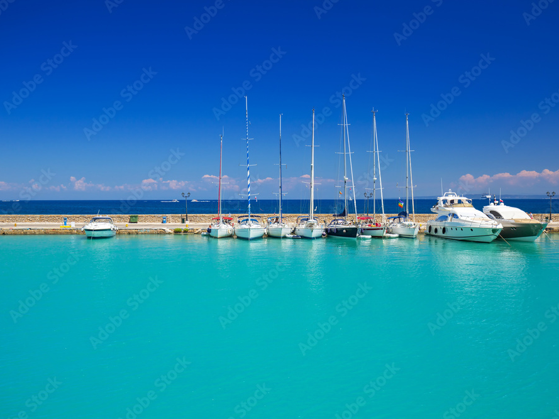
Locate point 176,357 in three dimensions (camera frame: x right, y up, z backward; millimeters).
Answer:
(-3472, -4978, -11739)

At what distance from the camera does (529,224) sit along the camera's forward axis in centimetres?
3664

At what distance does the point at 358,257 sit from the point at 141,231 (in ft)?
95.1

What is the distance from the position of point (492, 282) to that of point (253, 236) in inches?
1000

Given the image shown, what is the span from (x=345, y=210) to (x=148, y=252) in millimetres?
24988

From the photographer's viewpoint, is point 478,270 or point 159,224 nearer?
point 478,270

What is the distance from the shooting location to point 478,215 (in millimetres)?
40138

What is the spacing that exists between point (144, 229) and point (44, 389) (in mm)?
37879

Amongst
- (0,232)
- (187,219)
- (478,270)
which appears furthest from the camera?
(187,219)

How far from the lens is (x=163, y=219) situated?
53310 mm

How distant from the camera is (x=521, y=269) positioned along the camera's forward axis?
24.8 metres

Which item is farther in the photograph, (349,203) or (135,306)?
(349,203)

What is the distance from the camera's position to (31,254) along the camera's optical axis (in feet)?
98.7

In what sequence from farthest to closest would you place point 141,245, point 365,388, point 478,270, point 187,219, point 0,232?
1. point 187,219
2. point 0,232
3. point 141,245
4. point 478,270
5. point 365,388

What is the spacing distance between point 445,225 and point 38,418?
42.2 meters

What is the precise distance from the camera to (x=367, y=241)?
133ft

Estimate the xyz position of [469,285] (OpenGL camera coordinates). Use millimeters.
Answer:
(11312, -4540, -20480)

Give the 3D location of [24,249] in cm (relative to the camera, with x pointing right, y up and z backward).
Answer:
(-2401, -374, -3304)

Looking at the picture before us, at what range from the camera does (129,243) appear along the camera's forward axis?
124ft

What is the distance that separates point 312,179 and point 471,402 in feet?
121

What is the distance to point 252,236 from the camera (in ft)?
133

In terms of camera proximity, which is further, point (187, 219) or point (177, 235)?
point (187, 219)

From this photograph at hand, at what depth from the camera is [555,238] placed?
41679 millimetres
